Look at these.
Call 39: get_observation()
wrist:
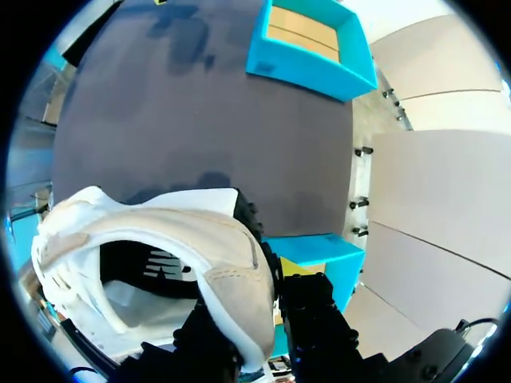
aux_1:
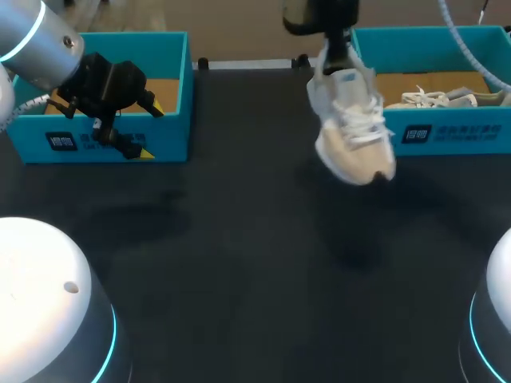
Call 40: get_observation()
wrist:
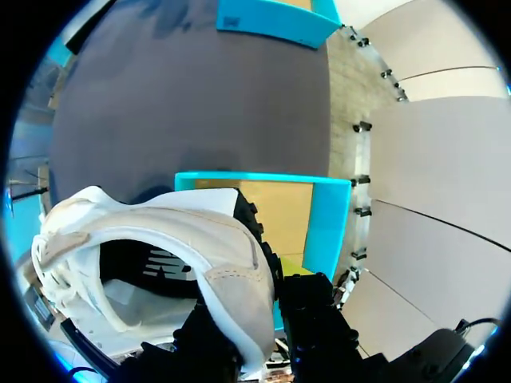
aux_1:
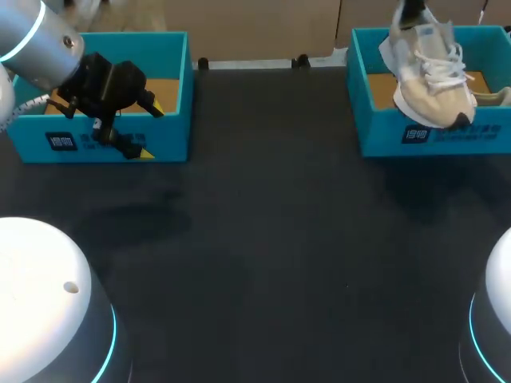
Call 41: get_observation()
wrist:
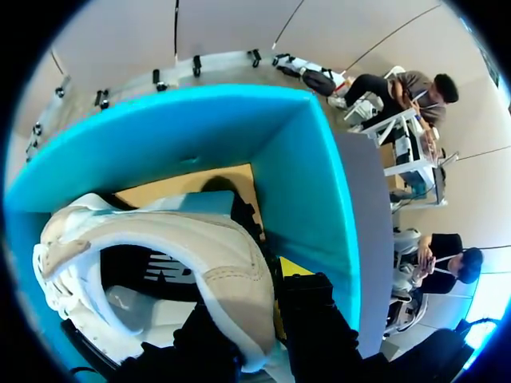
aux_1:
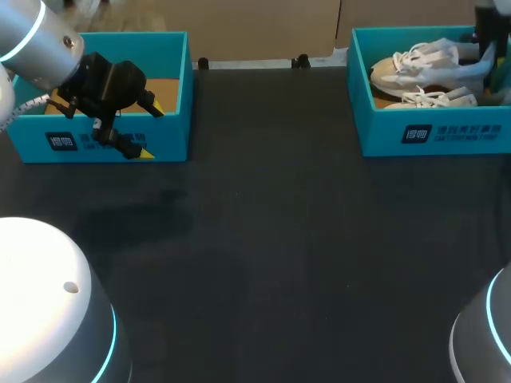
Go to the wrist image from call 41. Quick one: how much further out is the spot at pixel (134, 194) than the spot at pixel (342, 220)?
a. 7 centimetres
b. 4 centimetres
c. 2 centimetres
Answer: a
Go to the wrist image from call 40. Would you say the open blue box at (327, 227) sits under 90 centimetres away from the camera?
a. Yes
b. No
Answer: a
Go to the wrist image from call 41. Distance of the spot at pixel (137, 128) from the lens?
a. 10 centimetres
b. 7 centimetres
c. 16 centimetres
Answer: b
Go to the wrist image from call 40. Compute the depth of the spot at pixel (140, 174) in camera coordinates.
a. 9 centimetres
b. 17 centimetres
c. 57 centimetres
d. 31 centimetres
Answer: d
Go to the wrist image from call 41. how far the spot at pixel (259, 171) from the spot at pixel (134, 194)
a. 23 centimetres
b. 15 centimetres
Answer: b
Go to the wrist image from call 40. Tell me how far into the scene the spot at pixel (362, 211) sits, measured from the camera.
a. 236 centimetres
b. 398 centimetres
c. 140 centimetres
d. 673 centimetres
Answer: c
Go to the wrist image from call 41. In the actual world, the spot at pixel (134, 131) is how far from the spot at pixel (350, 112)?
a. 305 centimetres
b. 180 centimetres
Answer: b
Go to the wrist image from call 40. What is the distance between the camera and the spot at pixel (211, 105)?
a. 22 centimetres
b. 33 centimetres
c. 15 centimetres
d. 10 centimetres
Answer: b
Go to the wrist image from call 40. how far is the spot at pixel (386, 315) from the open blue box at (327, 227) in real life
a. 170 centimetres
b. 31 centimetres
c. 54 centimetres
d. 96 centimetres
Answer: a
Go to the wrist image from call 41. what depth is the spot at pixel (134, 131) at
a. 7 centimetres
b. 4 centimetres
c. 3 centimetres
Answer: a
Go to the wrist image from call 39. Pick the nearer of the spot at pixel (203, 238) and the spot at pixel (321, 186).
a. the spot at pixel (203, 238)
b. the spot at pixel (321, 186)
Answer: a
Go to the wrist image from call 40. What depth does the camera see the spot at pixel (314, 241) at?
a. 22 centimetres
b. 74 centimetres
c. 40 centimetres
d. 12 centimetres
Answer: c
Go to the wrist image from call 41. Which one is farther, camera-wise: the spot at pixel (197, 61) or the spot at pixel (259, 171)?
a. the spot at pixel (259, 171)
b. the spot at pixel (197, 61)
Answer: b
